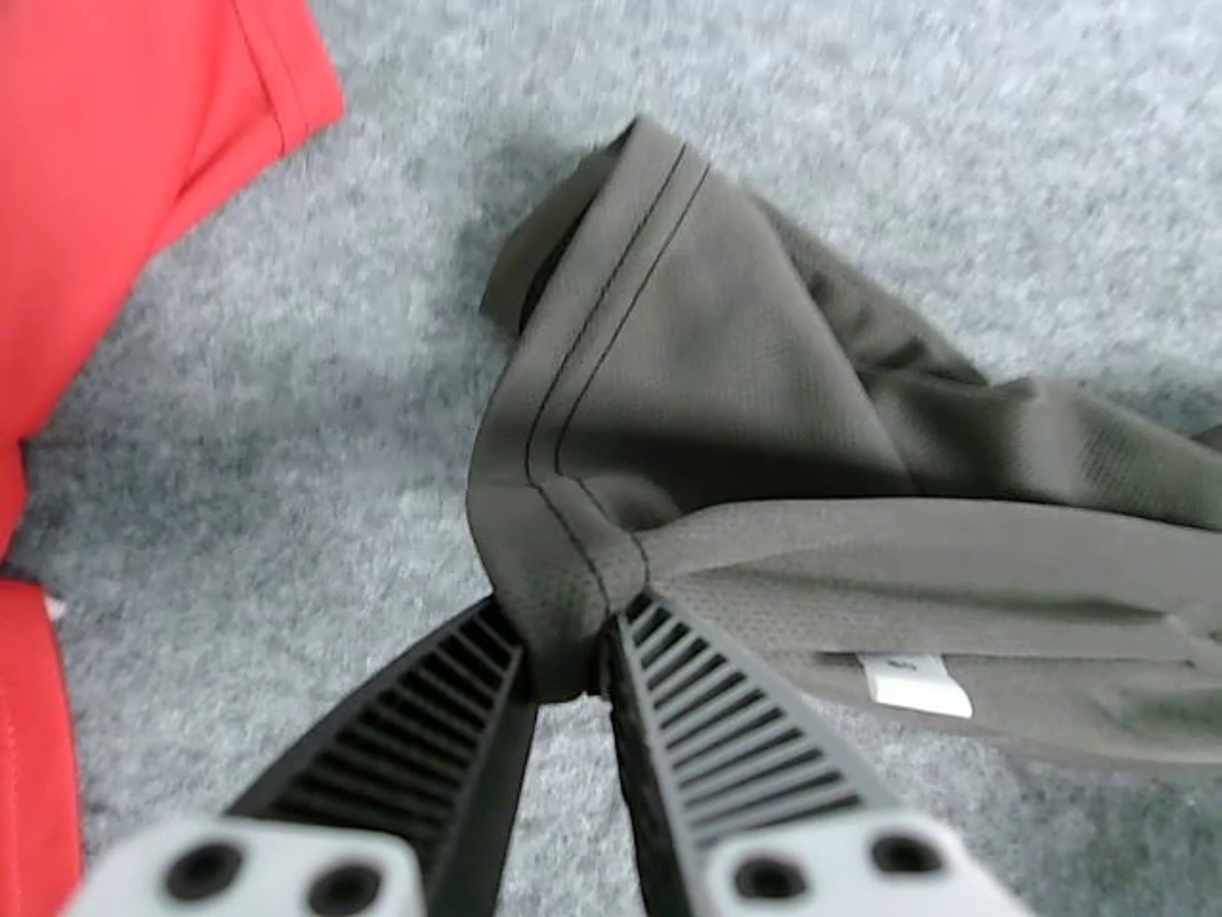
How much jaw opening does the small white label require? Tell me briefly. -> 0.4in or so.
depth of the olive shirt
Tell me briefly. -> Looks like 7.5in.
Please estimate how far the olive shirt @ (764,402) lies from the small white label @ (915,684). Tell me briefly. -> They're about 2.7in apart.
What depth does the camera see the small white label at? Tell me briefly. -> Around 7.2in.
